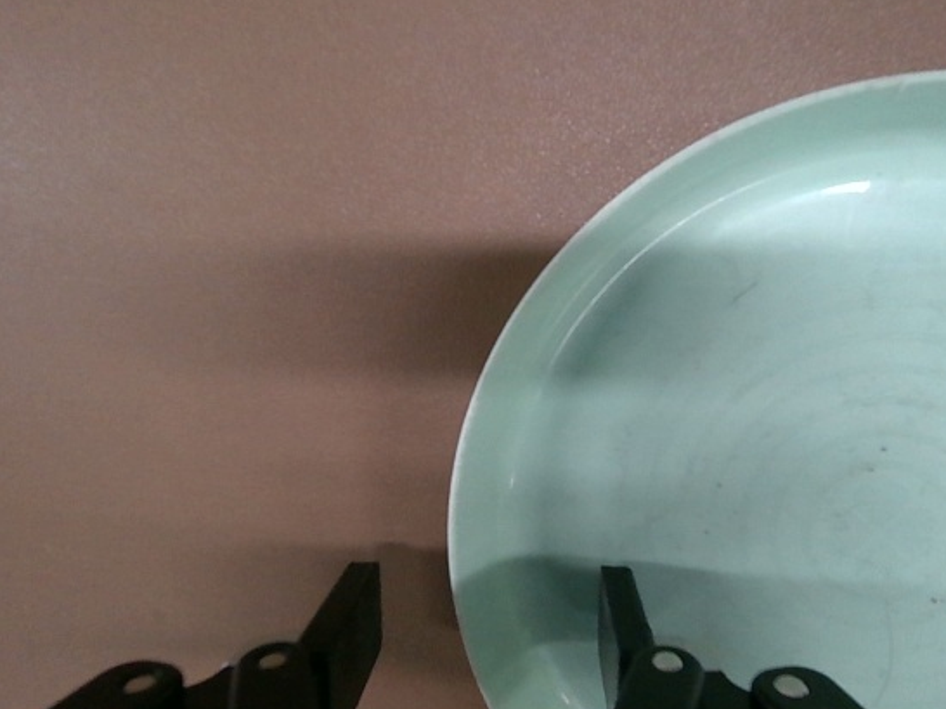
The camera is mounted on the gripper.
Please say if the green plate located at (x=803, y=444) is on the left or right of the tool.
A: right
B: left
A
What's the camera depth reading for the green plate located at (x=803, y=444)?
A: 0.068 m
B: 0.144 m
B
Find how much the green plate located at (x=803, y=444) is above or below the end effector axis, per the wrist camera.
A: 0.043 m up
B: 0.043 m down
A
